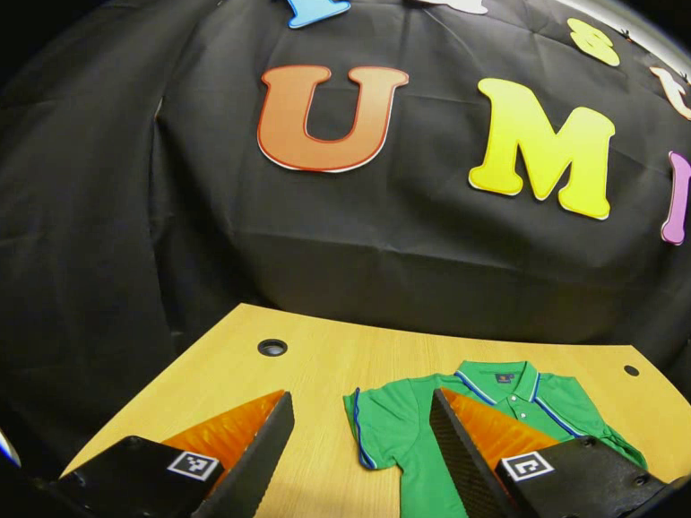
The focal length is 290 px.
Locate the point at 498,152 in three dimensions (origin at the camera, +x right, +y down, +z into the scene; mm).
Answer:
(282, -235, 452)

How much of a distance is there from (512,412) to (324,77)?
0.761 metres

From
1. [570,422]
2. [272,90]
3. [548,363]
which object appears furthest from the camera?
[272,90]

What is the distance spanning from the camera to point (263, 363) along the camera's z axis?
0.411 m

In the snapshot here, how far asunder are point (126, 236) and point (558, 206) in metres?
0.897

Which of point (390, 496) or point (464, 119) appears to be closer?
point (390, 496)

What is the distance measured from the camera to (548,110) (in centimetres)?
40.1

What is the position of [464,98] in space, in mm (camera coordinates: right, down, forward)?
(222, -366, 444)

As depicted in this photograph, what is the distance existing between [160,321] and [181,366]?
11.93 inches

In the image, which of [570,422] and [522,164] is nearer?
[570,422]

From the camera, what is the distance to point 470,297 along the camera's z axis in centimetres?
53.0

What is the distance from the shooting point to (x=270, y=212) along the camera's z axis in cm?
55.0

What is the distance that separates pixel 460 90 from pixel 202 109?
0.529m

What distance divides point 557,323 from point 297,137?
0.729 metres

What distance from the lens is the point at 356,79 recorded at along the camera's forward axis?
47.8 centimetres

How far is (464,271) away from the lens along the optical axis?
51.8 centimetres

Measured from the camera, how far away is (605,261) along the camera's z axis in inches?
17.49

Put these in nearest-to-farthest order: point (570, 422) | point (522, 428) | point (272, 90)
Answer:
point (522, 428), point (570, 422), point (272, 90)

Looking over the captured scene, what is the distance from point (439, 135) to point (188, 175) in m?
0.516

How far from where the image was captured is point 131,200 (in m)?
0.484

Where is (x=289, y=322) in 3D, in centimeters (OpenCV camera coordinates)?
(-11.3, 14.2, 55.4)

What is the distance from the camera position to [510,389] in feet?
1.176
